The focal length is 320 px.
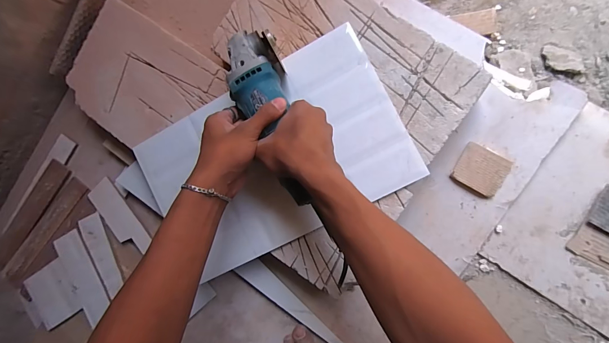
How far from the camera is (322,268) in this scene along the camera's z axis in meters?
0.48

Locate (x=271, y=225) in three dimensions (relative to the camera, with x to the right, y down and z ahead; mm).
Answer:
(-51, 84, 490)

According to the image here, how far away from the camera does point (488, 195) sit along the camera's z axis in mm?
507

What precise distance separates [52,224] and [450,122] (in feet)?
2.45

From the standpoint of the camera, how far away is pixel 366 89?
1.501ft

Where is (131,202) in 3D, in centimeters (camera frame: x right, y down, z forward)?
(-33.1, 6.0, 61.2)

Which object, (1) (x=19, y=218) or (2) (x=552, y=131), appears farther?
(1) (x=19, y=218)

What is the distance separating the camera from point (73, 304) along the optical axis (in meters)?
0.60

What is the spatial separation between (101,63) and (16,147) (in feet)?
0.86

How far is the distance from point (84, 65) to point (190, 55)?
20.2cm

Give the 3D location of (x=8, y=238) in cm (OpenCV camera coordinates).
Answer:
(-60.5, 13.7, 65.3)

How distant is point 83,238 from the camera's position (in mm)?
608

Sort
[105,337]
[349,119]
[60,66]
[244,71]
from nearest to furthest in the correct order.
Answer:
[105,337], [244,71], [349,119], [60,66]

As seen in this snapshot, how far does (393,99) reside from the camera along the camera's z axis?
46.2cm

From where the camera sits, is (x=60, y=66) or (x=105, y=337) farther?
(x=60, y=66)

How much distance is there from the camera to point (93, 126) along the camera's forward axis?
617 mm

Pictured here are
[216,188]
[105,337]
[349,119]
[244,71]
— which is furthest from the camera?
[349,119]

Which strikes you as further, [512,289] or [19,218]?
[19,218]

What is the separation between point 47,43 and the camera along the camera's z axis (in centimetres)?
55.6

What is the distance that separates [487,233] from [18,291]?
0.89 m

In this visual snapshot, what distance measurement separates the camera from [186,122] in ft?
1.67

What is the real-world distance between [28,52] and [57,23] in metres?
0.07

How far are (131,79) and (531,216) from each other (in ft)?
2.26
